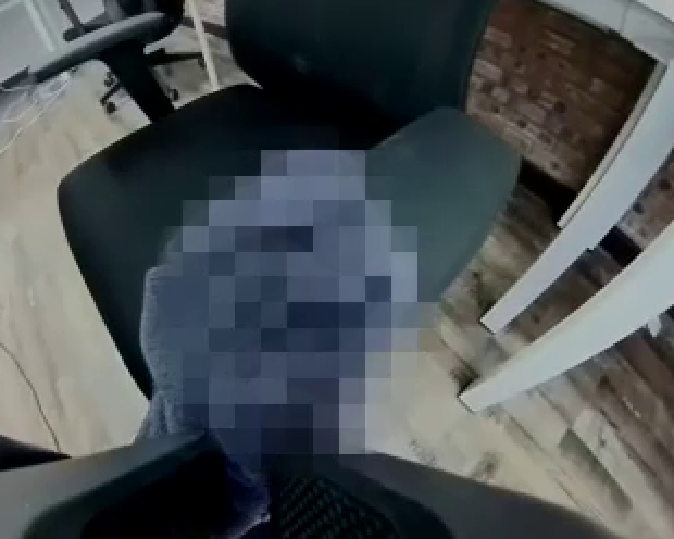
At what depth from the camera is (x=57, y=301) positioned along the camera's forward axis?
791 mm

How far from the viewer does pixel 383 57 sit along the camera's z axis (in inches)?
14.48

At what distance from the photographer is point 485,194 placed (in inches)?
7.75

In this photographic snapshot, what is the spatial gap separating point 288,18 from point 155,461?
547mm

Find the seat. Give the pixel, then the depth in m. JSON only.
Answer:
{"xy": [148, 196], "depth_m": 0.416}

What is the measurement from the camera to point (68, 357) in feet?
2.305

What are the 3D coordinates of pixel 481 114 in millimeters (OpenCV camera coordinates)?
(525, -537, 1111)

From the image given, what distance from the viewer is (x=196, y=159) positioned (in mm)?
461

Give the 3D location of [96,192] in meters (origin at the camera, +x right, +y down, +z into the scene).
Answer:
(-0.368, -0.127, 0.418)

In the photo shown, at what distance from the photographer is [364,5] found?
1.118 feet

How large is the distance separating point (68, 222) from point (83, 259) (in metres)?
0.097

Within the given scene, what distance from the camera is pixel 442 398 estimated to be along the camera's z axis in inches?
29.89

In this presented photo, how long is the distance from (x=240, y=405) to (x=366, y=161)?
15.1 centimetres

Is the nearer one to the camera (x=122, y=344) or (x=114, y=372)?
(x=122, y=344)

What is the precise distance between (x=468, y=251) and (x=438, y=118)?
0.098 meters

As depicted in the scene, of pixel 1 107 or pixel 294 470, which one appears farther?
pixel 1 107

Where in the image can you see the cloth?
(185, 337)

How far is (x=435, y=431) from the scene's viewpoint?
719 millimetres

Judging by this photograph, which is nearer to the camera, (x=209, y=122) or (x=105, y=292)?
(x=105, y=292)
